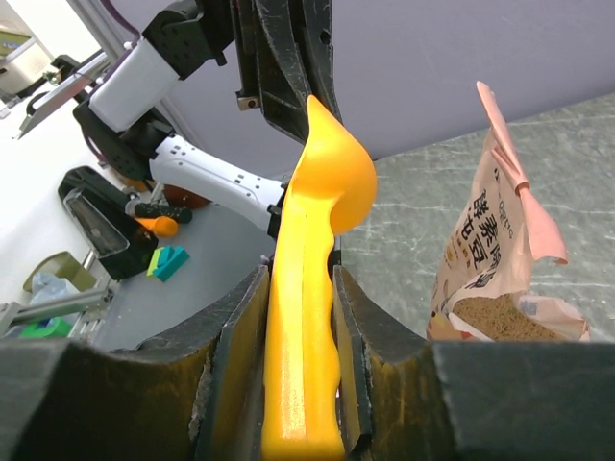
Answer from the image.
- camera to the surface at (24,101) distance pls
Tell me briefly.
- About 236.8 centimetres.
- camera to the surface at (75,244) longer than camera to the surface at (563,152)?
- Yes
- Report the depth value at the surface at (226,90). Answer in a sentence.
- It's roughly 74.8 centimetres from the lens.
